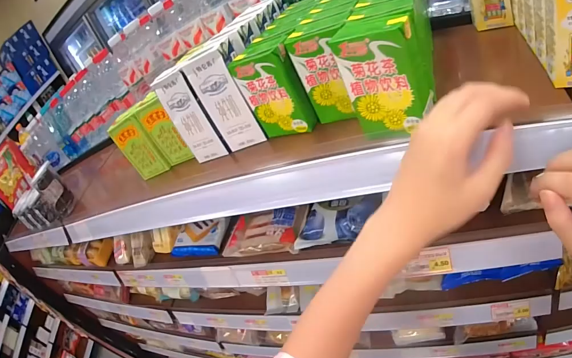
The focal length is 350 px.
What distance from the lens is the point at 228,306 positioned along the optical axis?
77.2cm

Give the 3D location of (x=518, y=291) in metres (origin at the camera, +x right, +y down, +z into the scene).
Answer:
(0.376, 0.188, 0.462)

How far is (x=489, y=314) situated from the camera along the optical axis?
497 millimetres

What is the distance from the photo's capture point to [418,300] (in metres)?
0.555

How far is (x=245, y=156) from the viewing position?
17.68 inches

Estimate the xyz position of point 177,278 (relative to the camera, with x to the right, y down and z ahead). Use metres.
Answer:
(-0.226, 0.187, 0.658)

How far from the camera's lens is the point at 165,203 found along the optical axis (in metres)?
0.477

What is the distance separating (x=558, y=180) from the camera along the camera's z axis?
0.584 feet

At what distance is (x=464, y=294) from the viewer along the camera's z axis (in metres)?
0.512

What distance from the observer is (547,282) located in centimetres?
43.7

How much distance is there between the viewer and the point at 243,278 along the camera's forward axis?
1.831 feet

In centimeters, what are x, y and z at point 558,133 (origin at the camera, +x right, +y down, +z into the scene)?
(22.5, -4.4, 22.7)
